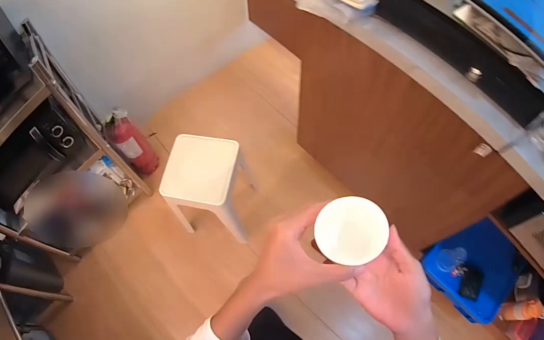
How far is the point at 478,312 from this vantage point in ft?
2.974

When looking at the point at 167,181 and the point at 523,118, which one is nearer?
the point at 523,118

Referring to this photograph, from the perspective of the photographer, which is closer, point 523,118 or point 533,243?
point 523,118

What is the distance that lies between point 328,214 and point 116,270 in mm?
1375

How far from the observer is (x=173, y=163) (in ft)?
3.440

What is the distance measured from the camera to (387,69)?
2.114ft

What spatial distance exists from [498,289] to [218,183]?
119.0 cm

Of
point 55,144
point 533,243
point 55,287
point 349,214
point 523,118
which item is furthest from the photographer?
point 55,287

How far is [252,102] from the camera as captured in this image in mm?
1574

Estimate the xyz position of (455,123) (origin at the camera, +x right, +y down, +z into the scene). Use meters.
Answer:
(0.395, -0.107, 0.587)

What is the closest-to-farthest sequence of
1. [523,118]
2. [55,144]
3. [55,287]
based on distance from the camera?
[523,118] → [55,144] → [55,287]

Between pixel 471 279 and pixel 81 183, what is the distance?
5.350 ft

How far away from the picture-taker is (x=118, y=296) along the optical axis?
129.7cm

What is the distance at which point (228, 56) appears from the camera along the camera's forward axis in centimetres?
164.8

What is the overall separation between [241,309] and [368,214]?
0.568 ft

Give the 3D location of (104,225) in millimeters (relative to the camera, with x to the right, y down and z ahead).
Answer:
(-788, 247, 1289)

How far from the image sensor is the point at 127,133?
122.9 cm

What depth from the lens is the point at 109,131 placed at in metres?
1.135

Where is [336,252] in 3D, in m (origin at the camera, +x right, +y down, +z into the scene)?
(0.061, 0.079, 0.287)

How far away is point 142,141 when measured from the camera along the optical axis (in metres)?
1.333

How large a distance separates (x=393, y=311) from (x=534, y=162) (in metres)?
0.437

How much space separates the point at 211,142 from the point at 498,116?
84.9cm
